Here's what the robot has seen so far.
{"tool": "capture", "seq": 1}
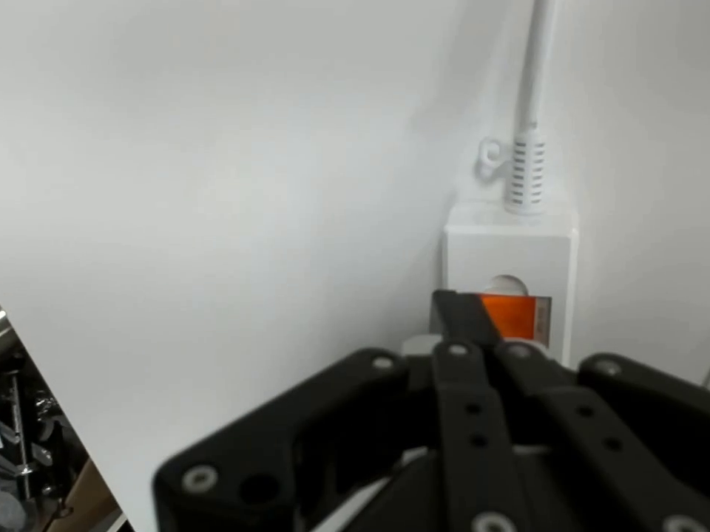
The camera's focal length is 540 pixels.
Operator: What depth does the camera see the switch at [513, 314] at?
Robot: 19.9 cm
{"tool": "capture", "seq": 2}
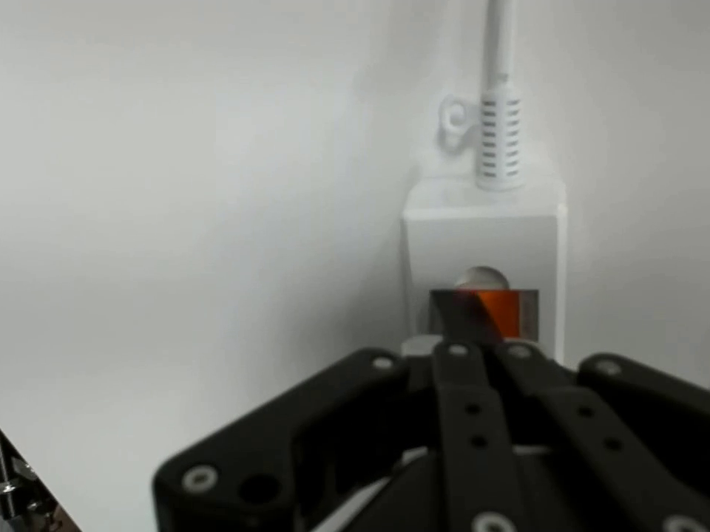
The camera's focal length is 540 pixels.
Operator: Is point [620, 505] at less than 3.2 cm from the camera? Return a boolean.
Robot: False
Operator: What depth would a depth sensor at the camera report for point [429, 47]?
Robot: 17.5 cm
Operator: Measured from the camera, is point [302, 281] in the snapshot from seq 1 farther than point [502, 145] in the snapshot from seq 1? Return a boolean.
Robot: True
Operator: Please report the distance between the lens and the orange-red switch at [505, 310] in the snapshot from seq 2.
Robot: 16.2 cm
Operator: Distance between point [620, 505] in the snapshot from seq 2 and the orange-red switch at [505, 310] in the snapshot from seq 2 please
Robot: 9.0 cm
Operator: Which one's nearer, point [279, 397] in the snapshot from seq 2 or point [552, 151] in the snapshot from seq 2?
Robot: Point [279, 397] in the snapshot from seq 2
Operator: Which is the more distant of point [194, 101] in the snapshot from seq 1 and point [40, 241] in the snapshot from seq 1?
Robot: Point [40, 241] in the snapshot from seq 1
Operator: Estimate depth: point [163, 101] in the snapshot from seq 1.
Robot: 25.7 cm
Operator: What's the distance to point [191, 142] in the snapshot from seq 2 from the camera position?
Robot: 21.2 cm
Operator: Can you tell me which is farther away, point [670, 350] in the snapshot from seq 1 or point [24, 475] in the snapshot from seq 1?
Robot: Point [24, 475] in the snapshot from seq 1
